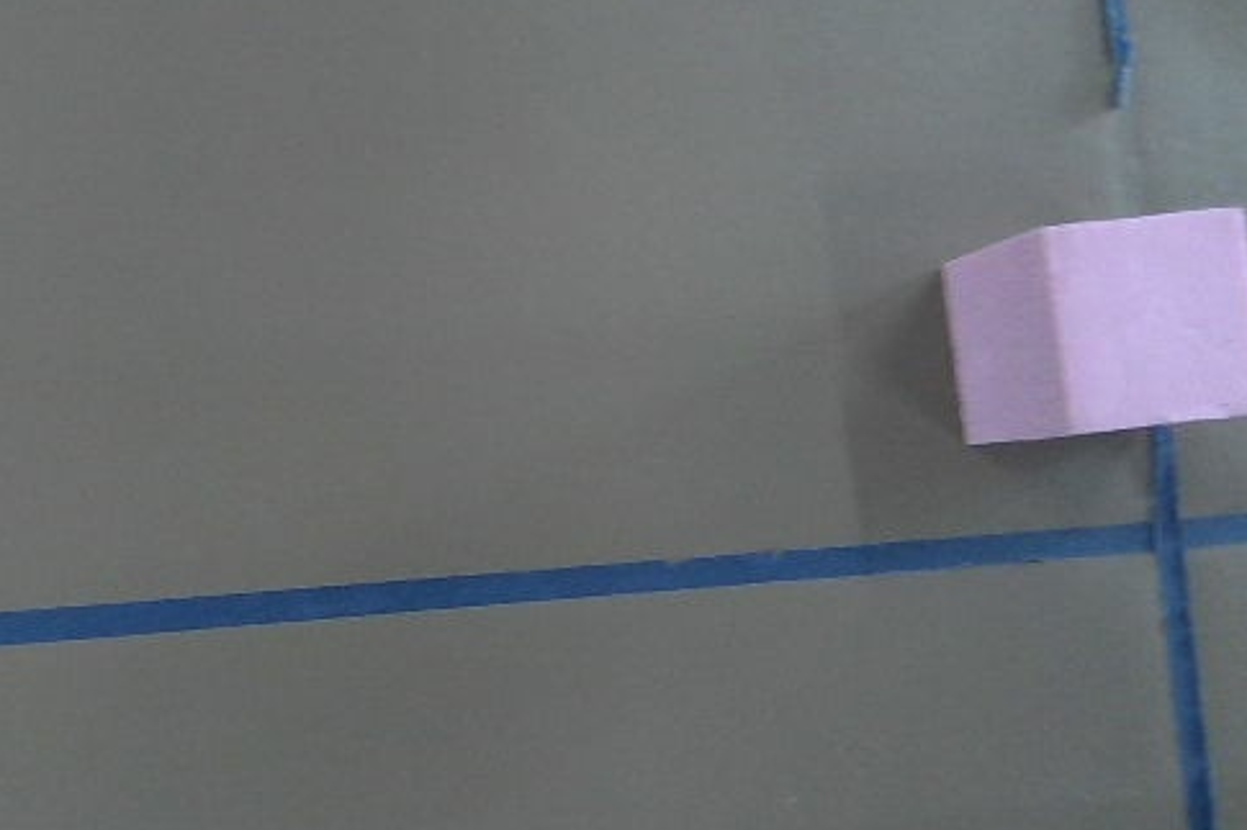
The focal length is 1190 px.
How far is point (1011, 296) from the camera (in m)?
0.375
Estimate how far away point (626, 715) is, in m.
0.386
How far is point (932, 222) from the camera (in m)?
0.411
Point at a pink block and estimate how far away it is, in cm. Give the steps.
Position in the image: (1124, 322)
Edges: (1095, 223), (1119, 427)
Size in the image = sqrt((1119 - 1095)**2 + (427 - 223)**2) = 205 px
Actual size ~ 6.1 cm
Distance from the camera = focal length * actual size / size in the image = 1190 * 6.1 / 205 = 35.4 cm
